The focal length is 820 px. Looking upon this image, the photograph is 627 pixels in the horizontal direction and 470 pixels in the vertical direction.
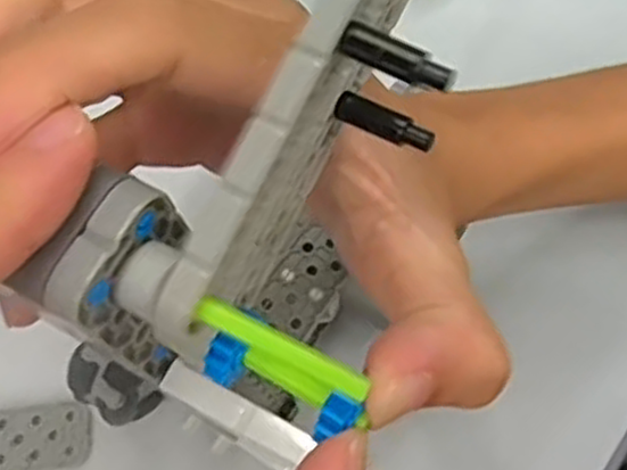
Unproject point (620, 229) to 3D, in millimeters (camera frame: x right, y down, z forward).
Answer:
(136, -3, 353)

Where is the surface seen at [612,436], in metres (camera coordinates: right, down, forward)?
(0.121, 0.080, 0.329)

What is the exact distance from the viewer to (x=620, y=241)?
0.35m

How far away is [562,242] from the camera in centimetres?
35.3

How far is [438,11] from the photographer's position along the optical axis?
1.268 ft

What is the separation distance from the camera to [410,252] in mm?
174

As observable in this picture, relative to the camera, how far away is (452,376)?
0.505 feet

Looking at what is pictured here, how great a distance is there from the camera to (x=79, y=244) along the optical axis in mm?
130

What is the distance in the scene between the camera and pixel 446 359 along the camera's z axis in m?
0.15

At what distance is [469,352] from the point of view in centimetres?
15.5

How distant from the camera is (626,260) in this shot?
349mm
